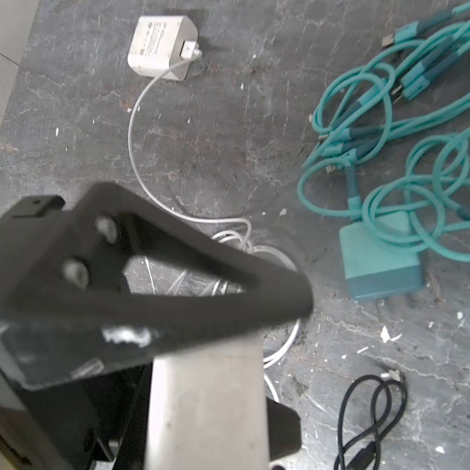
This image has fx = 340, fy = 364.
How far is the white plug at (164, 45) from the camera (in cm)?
30.9
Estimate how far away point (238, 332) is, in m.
0.09
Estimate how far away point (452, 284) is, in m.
0.21
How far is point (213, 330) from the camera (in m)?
0.09
